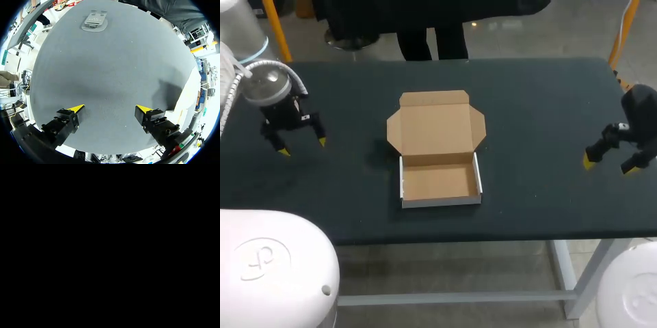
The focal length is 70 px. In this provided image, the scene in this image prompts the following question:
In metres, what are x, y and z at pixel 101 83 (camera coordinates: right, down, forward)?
(-0.022, 0.009, 0.175)

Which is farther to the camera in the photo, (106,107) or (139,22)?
(139,22)

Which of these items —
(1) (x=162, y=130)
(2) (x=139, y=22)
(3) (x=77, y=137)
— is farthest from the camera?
(2) (x=139, y=22)

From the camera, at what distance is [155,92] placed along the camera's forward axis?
0.641 feet

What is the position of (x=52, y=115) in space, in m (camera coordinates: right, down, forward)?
(-0.175, 0.106, 0.149)

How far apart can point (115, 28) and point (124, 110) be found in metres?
0.249

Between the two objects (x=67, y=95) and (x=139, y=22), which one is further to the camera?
(x=139, y=22)

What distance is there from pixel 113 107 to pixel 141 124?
0.108m

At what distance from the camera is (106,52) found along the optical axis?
0.182 metres

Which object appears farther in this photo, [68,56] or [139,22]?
[139,22]

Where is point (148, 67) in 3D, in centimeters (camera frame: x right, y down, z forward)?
(11.7, -3.9, 19.7)

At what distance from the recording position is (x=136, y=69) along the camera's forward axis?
19.1cm

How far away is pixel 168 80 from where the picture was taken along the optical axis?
20.8 cm

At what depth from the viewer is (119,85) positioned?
0.595 ft

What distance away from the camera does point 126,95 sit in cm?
18.2

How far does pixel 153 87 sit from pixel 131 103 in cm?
8.5

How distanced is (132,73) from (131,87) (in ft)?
0.117

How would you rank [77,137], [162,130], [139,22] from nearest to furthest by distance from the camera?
[162,130] → [77,137] → [139,22]

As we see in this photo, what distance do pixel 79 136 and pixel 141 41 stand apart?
366 millimetres

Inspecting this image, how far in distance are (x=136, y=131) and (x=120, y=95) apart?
0.138m

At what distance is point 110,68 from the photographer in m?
0.181

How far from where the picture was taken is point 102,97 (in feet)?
0.569

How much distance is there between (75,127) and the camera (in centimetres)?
6.8
